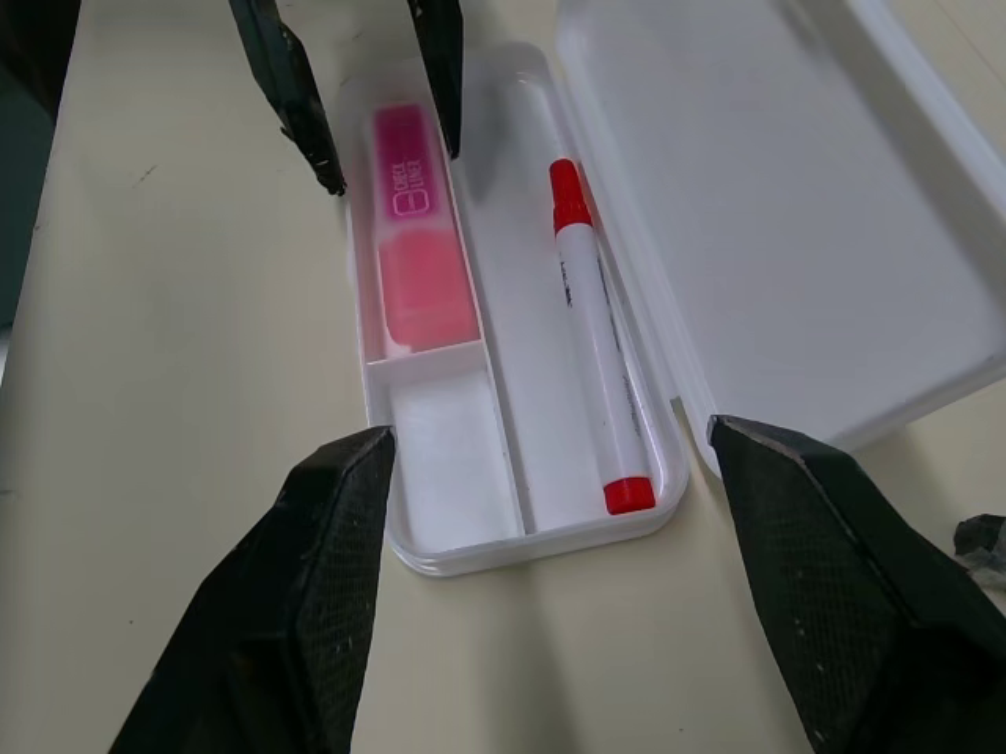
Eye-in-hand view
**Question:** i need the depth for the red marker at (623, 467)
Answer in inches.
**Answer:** 7.0

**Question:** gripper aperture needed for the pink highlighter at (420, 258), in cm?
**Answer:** 3.0

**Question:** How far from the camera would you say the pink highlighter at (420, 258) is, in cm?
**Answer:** 21.9

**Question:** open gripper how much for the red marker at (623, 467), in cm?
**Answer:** 1.3

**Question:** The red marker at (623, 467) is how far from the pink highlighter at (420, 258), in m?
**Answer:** 0.101

